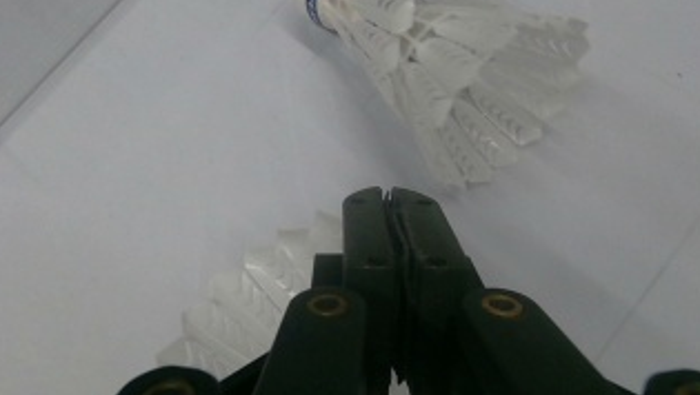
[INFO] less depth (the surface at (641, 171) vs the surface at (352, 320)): The surface at (352, 320).
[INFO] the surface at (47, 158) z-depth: 0.208 meters.
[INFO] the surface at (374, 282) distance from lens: 0.080 meters.
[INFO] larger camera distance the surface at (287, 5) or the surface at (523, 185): The surface at (287, 5).
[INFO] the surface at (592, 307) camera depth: 0.160 meters.
